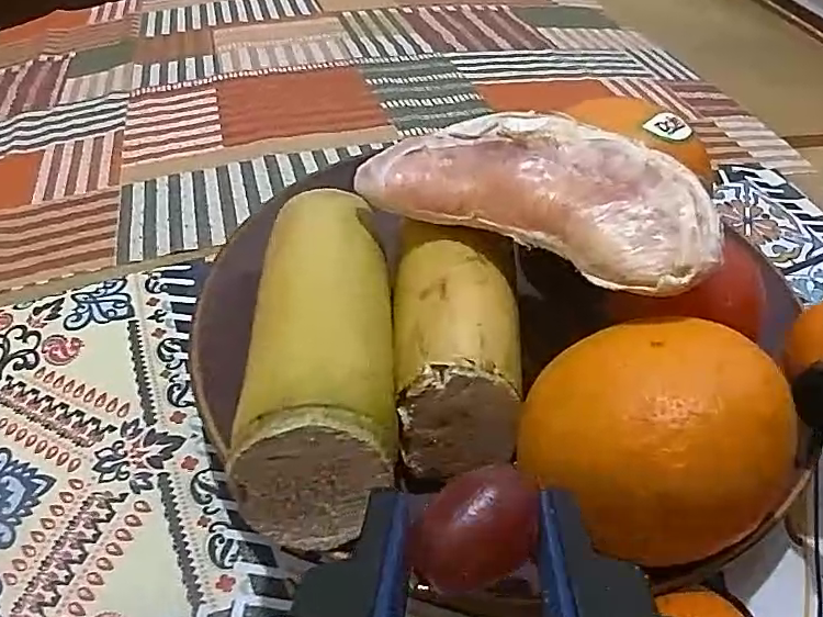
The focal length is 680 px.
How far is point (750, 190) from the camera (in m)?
0.32
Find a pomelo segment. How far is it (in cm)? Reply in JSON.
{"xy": [554, 211], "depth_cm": 17.0}
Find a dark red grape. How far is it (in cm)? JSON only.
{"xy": [474, 524], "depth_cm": 11.5}
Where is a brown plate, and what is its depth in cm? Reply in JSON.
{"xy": [214, 332], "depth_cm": 18.5}
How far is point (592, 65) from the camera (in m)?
0.89
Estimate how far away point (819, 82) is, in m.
1.03
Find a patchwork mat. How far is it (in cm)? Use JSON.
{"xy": [258, 101], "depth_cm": 71.6}
